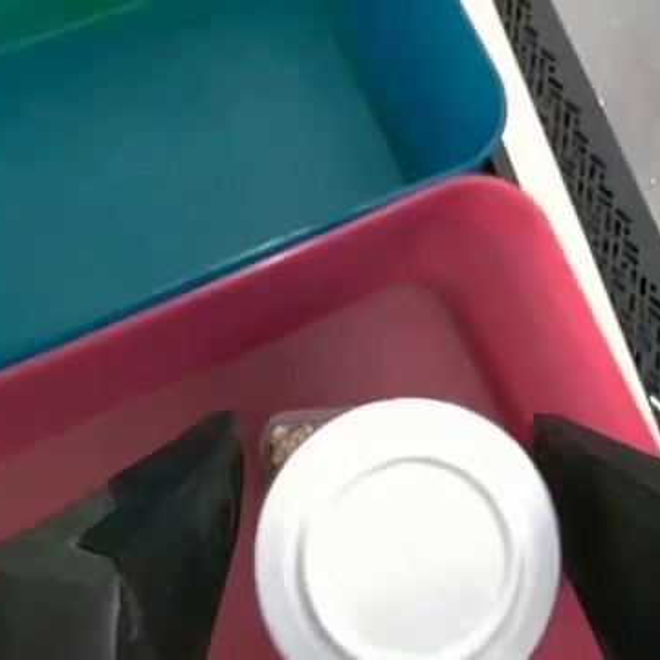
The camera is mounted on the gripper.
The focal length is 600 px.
Q1. Say the move that gets the fingers lined up with the white cap at pixel (294,552). Measure in mm. Reply in plain English.
A1. Shift 16 millimeters to the left and 1 millimeter down.

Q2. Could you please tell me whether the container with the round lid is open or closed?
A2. It is closed, with its white lid on.

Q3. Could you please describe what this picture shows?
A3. A container with a round white lid sits between dark gripper fingers over a pinkish-red tray, with a blue tray beside it and a dark perforated surface at the upper right.

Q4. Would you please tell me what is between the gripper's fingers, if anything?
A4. A container with a round white lid is between the gripper's fingers.

